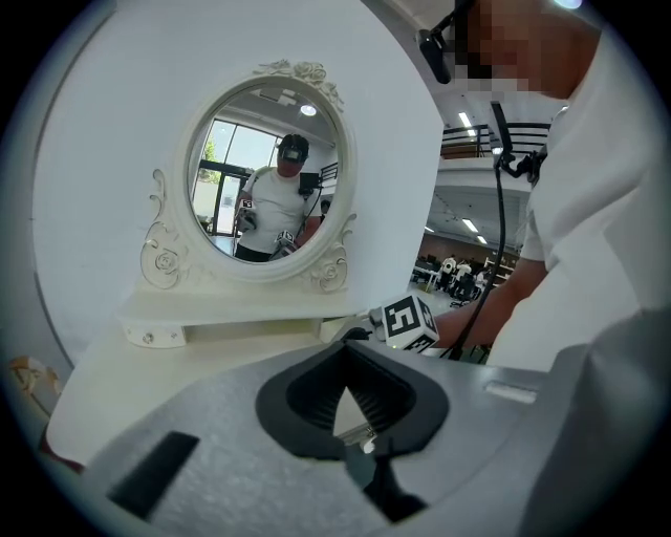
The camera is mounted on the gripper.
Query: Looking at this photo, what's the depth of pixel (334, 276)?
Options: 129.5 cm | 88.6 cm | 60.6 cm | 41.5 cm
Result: 60.6 cm
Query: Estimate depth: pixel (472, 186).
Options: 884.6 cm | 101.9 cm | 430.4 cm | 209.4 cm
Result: 209.4 cm
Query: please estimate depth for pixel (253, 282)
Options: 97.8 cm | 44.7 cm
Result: 44.7 cm
